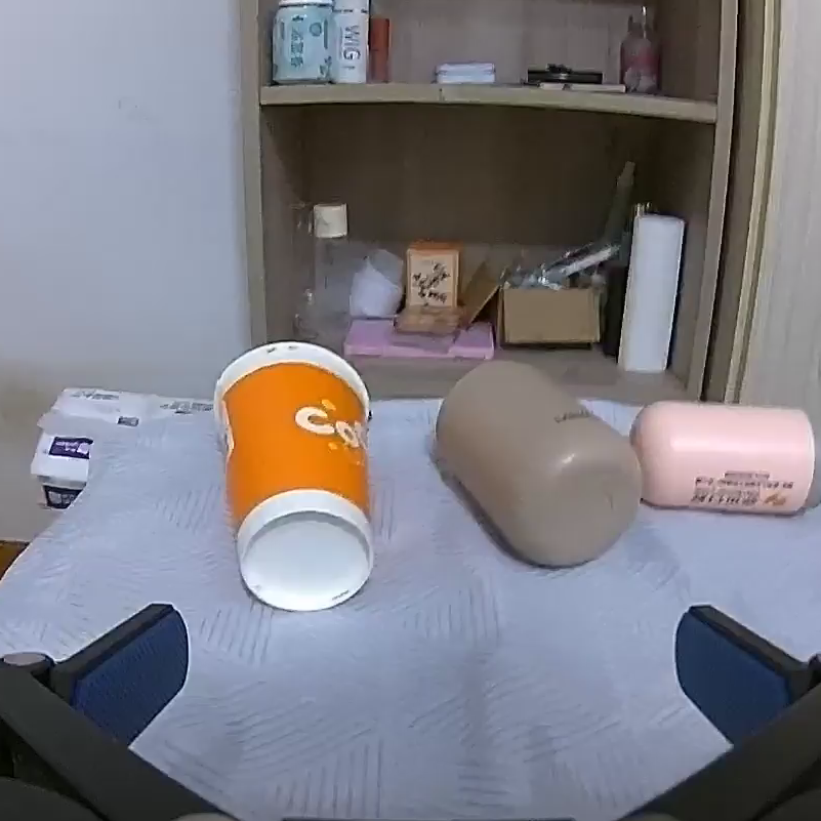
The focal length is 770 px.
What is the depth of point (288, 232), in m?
0.846
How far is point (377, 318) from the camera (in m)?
0.958
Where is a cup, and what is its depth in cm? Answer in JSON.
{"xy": [291, 405], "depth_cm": 37.7}
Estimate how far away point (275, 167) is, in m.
0.773
